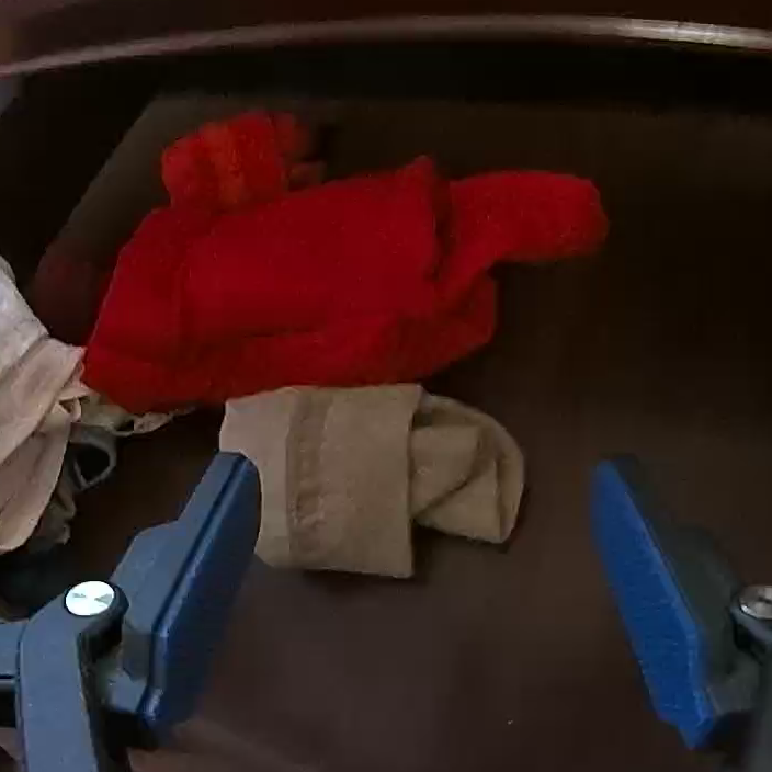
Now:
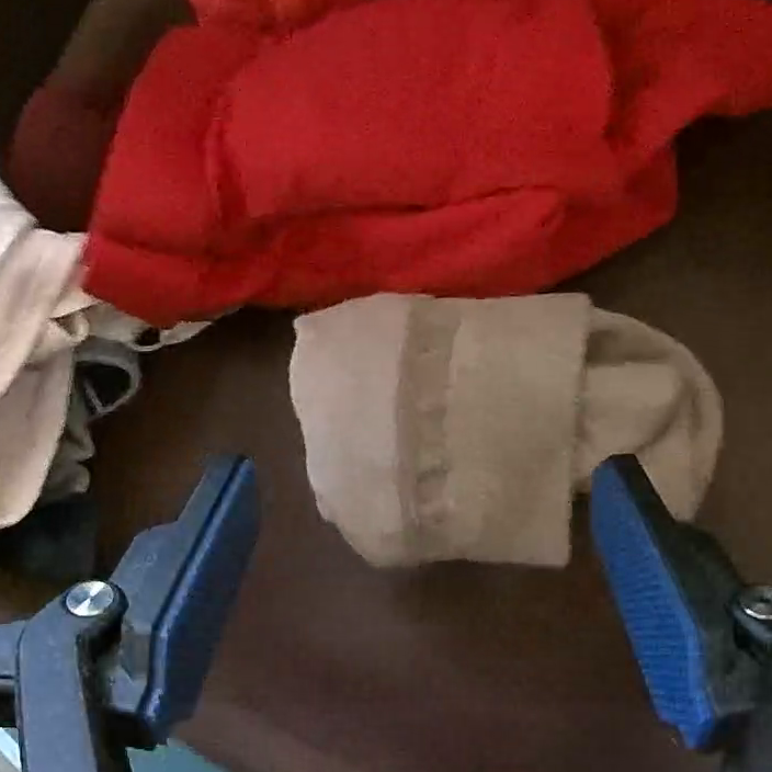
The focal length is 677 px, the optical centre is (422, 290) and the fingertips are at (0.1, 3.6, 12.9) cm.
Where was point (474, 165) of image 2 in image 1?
[344, 299]
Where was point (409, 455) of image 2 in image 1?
[293, 483]
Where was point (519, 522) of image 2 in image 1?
[371, 536]
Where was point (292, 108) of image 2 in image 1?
[232, 262]
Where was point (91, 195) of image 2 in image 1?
[90, 320]
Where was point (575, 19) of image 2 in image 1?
[417, 201]
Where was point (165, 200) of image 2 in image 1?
[143, 322]
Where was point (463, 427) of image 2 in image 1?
[330, 465]
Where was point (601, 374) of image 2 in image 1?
[422, 433]
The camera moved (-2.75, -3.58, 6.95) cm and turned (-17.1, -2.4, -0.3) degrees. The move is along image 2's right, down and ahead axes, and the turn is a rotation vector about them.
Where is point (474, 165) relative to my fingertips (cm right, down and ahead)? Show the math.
Match in image 1: (344, 299)
Lens distortion: small
Without the rotation = (344, 299) rotated by (17.1, 2.4, 0.3) degrees = (371, 92)
Shift in x = 371 - 474 = -103 px
Pixels from centre = 371 - 422 = -51 px
Depth = (focal length * move right - pixels from centre * move ahead) / shift = (677 * (-2.75) - (-51) * 6.95) / (-103) = (-1861.75 - (-354.45)) / (-103) = -1507.3 / (-103) = 14.6 cm
Right of the camera = (x - centre x) * depth / focal length = (474 - 422) * 14.6 / 677 = 1.1 cm
Down from the camera = (y - centre y) * depth / focal length = (165 - 290) * 14.6 / 677 = -2.7 cm
From the fingertips = (right, down, depth) - fingertips = (1.1, -2.7, 14.6) - (0.1, 3.6, 12.9) = (1.0, -6.3, 1.7) cm
Between the fingers? no
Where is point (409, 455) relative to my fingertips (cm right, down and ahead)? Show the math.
Match in image 1: (293, 483)
Lens distortion: small
Without the rotation = (293, 483) rotated by (17.1, 2.4, 0.3) degrees = (326, 275)
Shift in y = 275 - 455 = -180 px
Pixels from centre = 275 - 290 = -15 px
Depth = (focal length * move down - pixels from centre * move ahead) / shift = (677 * (-3.58) - (-15) * 6.95) / (-180) = (-2423.66 - (-104.25)) / (-180) = -2319.41 / (-180) = 12.9 cm
Right of the camera = (x - centre x) * depth / focal length = (409 - 422) * 12.9 / 677 = -0.2 cm
Down from the camera = (y - centre y) * depth / focal length = (455 - 290) * 12.9 / 677 = 3.1 cm
From the fingertips = (right, down, depth) - fingertips = (-0.2, 3.1, 12.9) - (0.1, 3.6, 12.9) = (-0.3, -0.5, 0.0) cm
Between the fingers? yes
